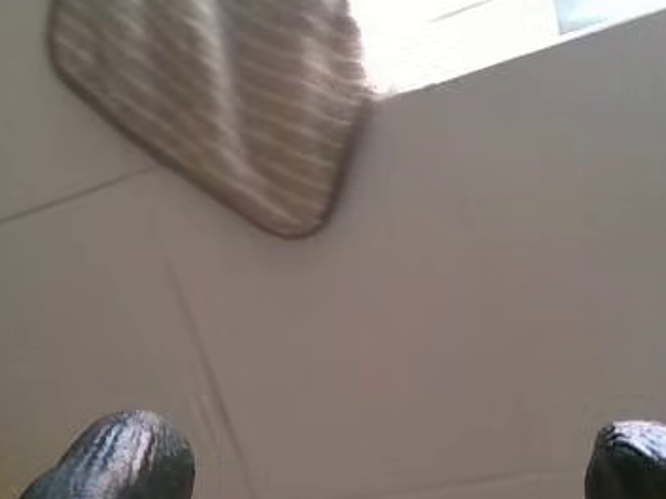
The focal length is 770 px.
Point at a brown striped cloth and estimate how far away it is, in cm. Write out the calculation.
Location: (203, 29)
Edges: (59, 73), (364, 73)
Apparent size = 364 - 59 = 305 px
Real size ≈ 17.5 cm
Depth = focal length · real size / apparent size = 770 · 17.5 / 305 = 44.2 cm
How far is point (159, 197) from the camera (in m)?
0.47
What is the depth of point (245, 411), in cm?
50.7
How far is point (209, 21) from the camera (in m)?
0.43
